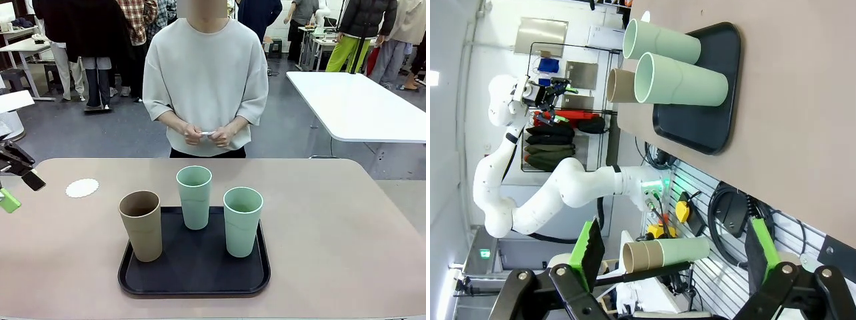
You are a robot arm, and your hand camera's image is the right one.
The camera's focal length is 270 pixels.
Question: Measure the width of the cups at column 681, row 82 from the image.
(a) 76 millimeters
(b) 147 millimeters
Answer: (a) 76 millimeters

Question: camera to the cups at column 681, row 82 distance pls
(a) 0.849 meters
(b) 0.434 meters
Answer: (b) 0.434 meters

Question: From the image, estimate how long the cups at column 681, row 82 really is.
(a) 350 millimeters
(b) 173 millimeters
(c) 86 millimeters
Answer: (b) 173 millimeters

